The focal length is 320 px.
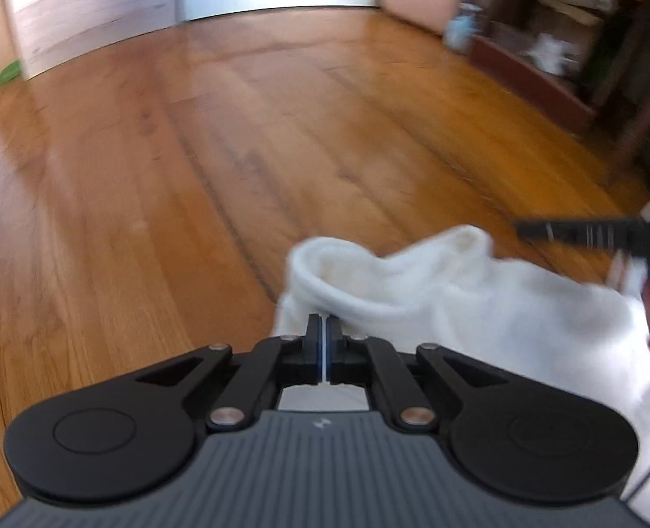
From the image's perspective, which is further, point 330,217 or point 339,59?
point 339,59

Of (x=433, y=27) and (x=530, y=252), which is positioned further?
(x=433, y=27)

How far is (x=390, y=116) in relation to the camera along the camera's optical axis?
0.389 metres

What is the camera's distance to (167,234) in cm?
24.6

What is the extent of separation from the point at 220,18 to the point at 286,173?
0.645 metres

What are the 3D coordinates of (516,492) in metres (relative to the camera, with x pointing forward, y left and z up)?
(0.037, -0.032, -0.039)

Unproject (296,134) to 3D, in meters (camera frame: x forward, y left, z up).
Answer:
(0.339, 0.032, 0.144)

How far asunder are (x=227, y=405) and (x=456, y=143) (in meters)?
0.414

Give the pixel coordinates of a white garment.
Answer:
[468, 295]

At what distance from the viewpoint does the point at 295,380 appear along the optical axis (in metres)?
0.096

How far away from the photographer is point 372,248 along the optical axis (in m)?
0.265

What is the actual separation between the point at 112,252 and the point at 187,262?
0.071 meters

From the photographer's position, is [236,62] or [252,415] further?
[236,62]

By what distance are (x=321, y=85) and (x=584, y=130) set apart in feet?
1.790

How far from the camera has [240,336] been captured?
210 mm

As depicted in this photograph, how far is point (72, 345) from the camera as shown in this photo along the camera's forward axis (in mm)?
181

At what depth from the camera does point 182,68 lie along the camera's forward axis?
16.46 inches

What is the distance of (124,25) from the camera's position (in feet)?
1.633
